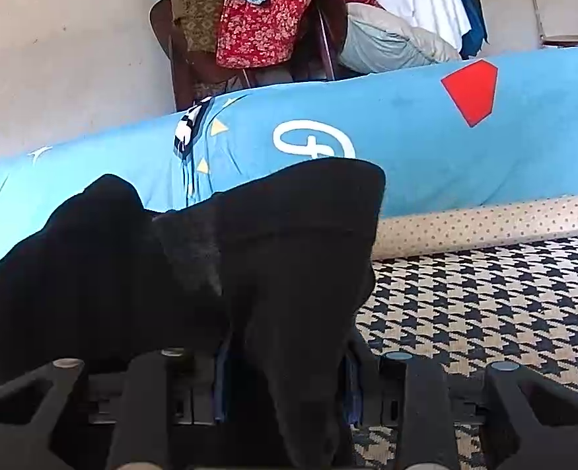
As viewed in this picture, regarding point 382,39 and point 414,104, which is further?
point 382,39

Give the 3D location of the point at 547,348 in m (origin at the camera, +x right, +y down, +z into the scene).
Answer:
(0.183, 0.082, 0.308)

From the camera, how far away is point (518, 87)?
0.448 metres

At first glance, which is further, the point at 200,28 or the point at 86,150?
the point at 200,28

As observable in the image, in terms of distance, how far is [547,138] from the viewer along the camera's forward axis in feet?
1.455

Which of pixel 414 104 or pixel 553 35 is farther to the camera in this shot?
pixel 553 35

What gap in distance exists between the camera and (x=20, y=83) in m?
1.171

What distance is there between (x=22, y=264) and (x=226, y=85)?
155.9 centimetres

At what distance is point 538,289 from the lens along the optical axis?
370 millimetres

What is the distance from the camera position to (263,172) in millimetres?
531

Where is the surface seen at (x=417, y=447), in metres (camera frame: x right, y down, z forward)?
(0.019, 0.031, 0.066)

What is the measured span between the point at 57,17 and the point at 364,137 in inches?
48.71

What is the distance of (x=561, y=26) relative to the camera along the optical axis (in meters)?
3.279

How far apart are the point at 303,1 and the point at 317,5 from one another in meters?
0.153

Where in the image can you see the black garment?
(213, 259)

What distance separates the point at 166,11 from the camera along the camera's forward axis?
1.479 m

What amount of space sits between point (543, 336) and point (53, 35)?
1464 millimetres

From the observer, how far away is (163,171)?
1.852ft
